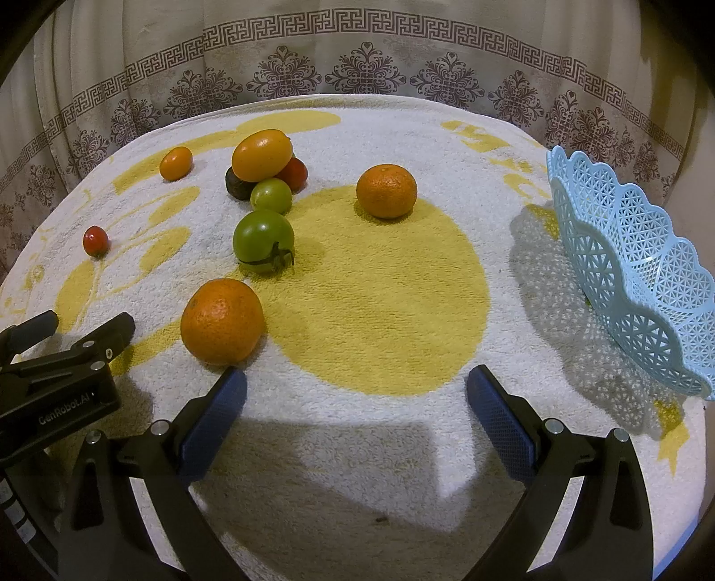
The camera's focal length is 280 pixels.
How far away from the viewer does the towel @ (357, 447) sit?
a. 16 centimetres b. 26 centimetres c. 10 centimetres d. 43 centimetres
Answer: c
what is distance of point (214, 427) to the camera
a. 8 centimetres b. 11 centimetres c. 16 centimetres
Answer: a
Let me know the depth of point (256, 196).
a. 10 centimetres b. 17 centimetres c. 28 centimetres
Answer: b
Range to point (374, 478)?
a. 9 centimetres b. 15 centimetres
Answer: a
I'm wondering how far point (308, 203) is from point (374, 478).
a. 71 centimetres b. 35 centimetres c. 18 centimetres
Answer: c
